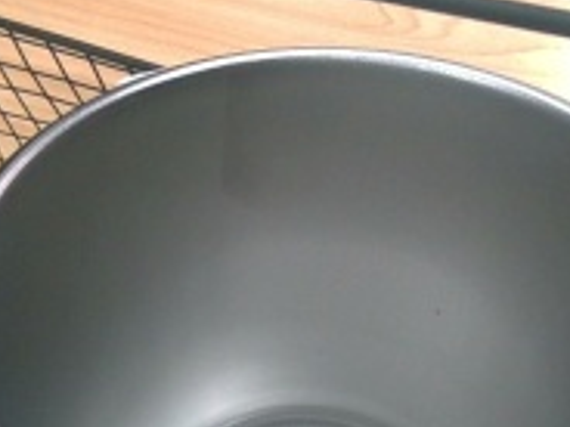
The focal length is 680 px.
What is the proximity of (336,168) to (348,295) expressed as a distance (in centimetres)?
2.6

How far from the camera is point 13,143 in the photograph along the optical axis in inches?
10.56

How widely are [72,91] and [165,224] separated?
7.82 inches

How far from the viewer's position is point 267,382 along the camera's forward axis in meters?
0.132

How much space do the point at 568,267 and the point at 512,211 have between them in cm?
1.1

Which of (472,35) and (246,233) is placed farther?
(472,35)

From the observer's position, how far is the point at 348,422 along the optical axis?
0.132 meters

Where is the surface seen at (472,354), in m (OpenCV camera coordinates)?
(0.032, 0.024, 0.113)

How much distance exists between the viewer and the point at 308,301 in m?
0.126

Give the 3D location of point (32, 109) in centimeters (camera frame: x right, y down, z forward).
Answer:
(-10.5, -4.3, 28.1)

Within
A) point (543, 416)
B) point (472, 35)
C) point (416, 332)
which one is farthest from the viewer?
point (472, 35)

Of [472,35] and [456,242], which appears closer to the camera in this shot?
[456,242]

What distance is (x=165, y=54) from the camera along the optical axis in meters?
0.301

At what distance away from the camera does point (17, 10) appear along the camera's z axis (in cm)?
32.7

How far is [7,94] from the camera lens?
0.945 feet

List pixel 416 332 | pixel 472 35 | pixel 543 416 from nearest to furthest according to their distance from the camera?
1. pixel 543 416
2. pixel 416 332
3. pixel 472 35

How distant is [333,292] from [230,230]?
0.023 meters

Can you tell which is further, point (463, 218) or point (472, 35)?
point (472, 35)

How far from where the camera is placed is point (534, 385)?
0.330ft

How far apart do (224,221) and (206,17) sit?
8.79 inches

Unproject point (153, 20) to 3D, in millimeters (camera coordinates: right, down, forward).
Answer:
(-61, -89, 318)

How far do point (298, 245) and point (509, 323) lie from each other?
38 mm

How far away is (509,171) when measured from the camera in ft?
0.327
